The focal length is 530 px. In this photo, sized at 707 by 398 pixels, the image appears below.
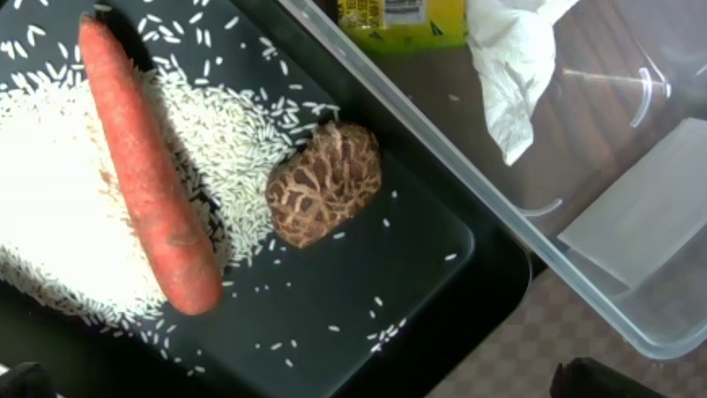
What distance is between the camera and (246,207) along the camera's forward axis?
25.5 cm

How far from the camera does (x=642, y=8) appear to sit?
277 millimetres

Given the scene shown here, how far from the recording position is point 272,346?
11.29 inches

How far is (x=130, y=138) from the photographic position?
208 mm

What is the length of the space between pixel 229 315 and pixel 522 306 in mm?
174

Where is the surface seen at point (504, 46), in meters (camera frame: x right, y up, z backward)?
(0.067, 0.068, -0.242)

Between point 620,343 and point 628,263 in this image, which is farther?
point 620,343

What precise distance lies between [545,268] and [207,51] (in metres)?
0.223

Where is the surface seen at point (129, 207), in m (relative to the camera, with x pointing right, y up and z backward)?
(-0.097, -0.003, -0.219)

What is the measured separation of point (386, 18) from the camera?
0.731ft

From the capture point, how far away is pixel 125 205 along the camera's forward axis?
22.0 cm

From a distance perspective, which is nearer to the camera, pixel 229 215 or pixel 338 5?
pixel 338 5

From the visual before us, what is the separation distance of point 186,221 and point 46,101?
0.079m

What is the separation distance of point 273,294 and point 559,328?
18.3 cm

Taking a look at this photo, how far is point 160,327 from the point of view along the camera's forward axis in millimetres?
265

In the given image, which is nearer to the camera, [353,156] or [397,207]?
[353,156]

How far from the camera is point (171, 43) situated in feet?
0.725

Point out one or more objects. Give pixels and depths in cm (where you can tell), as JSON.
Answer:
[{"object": "clear tub", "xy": [693, 187]}, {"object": "carrot", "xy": [148, 187], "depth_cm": 21.5}, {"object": "black tray", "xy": [434, 283], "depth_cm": 30.1}]
